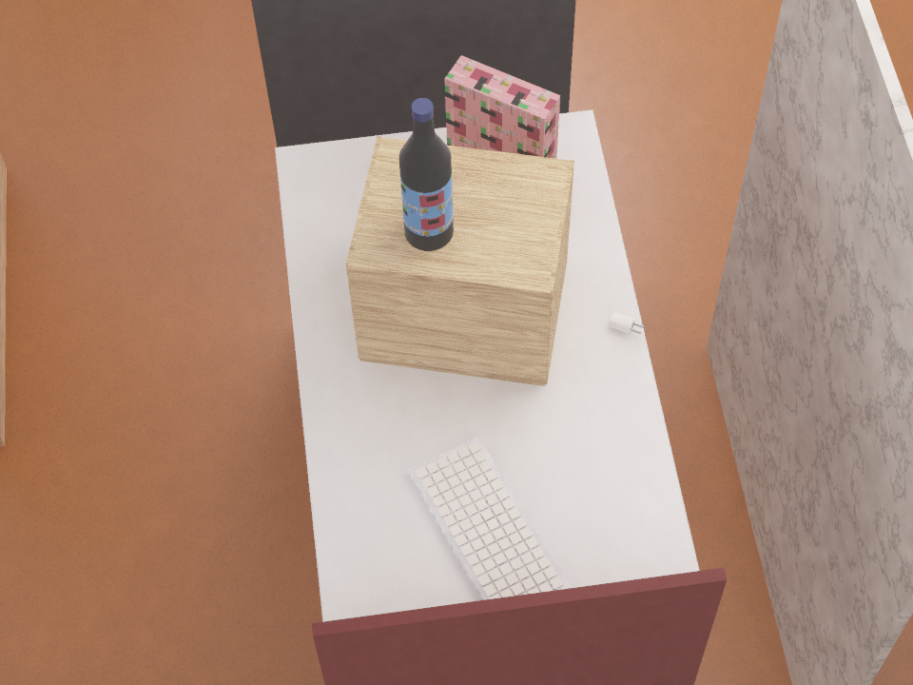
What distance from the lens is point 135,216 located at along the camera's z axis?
4.075m

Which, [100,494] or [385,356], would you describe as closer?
[385,356]

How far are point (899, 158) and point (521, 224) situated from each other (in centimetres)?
57.2

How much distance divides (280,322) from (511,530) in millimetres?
1471

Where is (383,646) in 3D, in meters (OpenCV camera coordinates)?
(-0.108, 0.451, 2.434)

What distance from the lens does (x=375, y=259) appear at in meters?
2.514

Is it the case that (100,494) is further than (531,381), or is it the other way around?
(100,494)

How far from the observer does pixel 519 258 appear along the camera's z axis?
8.236 ft

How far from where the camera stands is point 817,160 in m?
2.767

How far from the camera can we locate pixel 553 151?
2.788 metres

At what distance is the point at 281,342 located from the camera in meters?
3.878

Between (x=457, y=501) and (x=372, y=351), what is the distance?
303mm

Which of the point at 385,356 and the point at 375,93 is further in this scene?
the point at 375,93

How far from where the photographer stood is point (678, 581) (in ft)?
7.863

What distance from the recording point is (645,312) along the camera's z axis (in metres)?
3.904

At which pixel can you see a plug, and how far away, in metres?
(623, 322), 2.755 metres

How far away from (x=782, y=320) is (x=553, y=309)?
708 mm

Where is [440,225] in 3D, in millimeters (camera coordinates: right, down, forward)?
(-24, -177, 2470)
